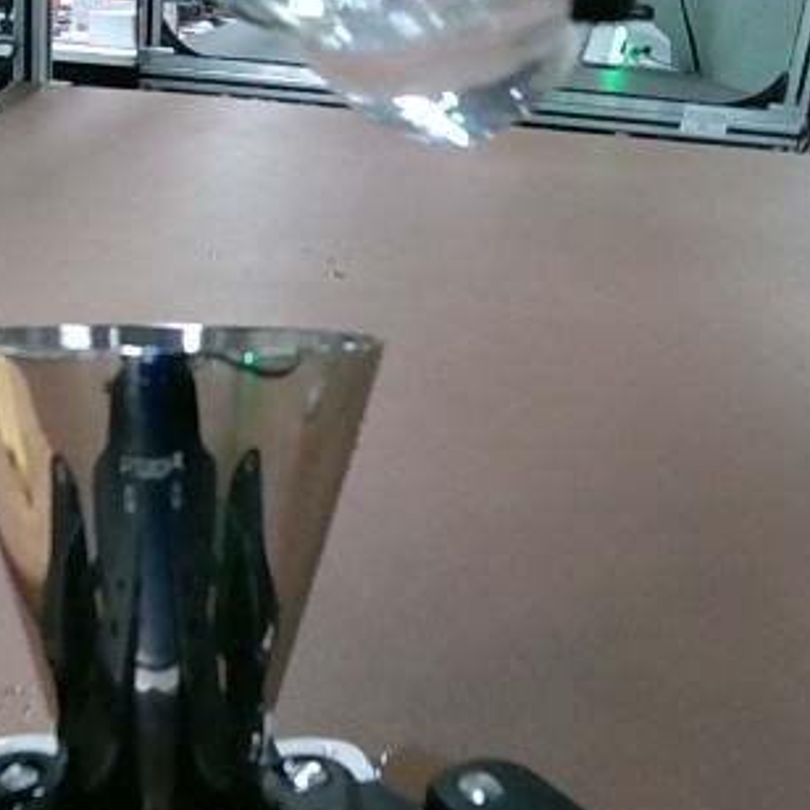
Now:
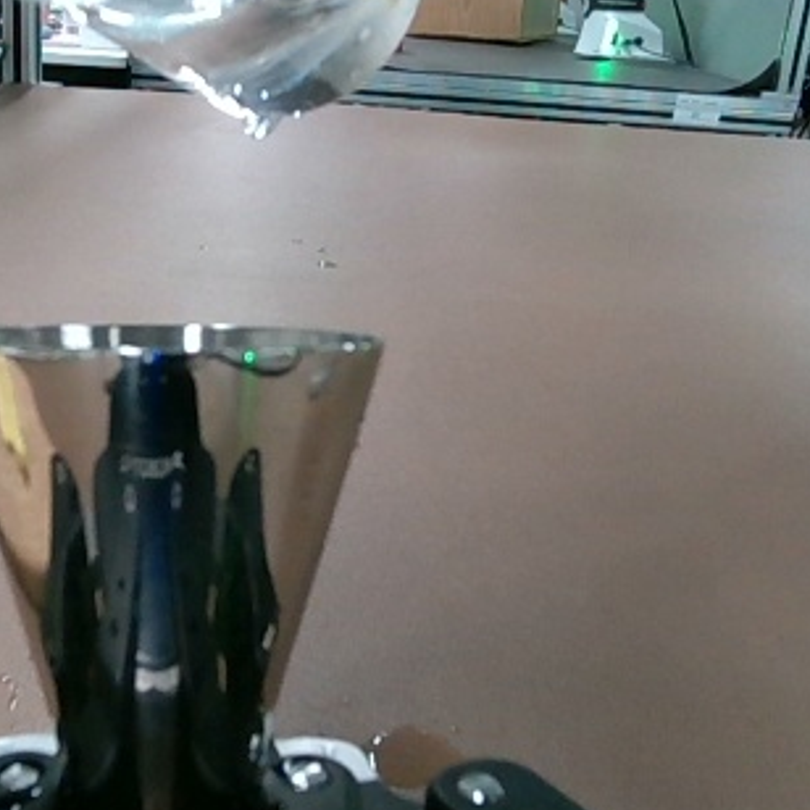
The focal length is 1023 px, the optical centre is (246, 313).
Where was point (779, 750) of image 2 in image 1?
[779, 776]
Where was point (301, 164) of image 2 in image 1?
[310, 170]
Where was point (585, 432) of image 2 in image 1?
[590, 450]
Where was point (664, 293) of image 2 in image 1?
[669, 309]
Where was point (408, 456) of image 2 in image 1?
[416, 471]
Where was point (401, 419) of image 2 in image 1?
[408, 433]
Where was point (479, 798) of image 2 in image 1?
on the gripper
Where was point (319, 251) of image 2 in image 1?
[327, 260]
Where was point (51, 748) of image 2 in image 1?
on the gripper
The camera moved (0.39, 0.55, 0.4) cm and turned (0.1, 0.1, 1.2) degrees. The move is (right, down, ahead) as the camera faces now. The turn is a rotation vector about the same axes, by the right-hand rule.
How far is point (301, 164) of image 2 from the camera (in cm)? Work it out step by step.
Match in image 1: (310, 170)
Lens distortion: small
With the camera's turn undone = (310, 170) rotated by (-0.1, -0.1, -1.2) degrees = (305, 171)
Shift in y = 171 − 164 = 7 px, too small to triangulate
Depth ≈ 87.7 cm
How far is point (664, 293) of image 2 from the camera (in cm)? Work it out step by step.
Match in image 1: (669, 309)
Lens distortion: small
With the camera's turn undone = (669, 309) rotated by (-0.1, -0.1, -1.2) degrees = (667, 302)
Shift in y = 302 − 293 = 9 px, too small to triangulate
Depth ≈ 56.4 cm
